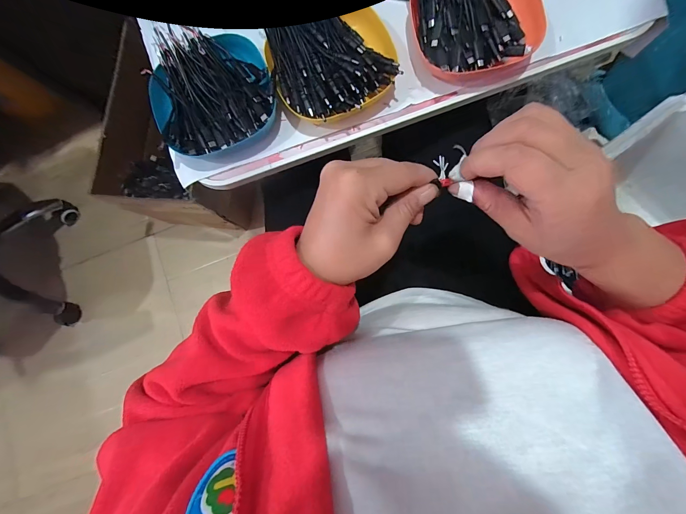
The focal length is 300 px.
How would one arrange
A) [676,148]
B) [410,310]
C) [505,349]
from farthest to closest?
[676,148]
[410,310]
[505,349]

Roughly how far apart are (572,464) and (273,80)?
1.320 feet

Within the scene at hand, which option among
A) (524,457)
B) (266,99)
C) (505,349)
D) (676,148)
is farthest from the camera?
(676,148)

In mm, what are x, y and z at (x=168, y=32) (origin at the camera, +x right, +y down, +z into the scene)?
(-198, -254, 343)

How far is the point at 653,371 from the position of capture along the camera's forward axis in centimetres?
17.7

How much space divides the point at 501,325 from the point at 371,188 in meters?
0.148

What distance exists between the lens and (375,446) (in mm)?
173

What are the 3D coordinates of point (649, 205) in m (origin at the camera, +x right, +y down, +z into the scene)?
(0.620, -0.105, 0.612)

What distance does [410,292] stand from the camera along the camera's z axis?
318 millimetres

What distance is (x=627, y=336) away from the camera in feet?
0.658

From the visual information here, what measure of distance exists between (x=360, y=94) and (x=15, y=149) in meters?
1.318

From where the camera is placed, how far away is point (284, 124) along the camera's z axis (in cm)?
36.3

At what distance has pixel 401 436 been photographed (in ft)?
0.577

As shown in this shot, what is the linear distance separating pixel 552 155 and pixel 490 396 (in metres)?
0.148

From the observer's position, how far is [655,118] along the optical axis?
457mm

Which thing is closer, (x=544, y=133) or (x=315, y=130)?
(x=544, y=133)

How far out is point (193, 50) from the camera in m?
0.347

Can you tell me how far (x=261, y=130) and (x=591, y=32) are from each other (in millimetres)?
391

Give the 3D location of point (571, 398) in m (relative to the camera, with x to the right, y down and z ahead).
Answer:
(0.137, 0.085, 0.181)

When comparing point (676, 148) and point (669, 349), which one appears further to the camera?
point (676, 148)

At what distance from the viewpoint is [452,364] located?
208 millimetres

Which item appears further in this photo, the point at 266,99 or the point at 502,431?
the point at 266,99

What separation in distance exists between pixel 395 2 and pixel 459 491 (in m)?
0.476
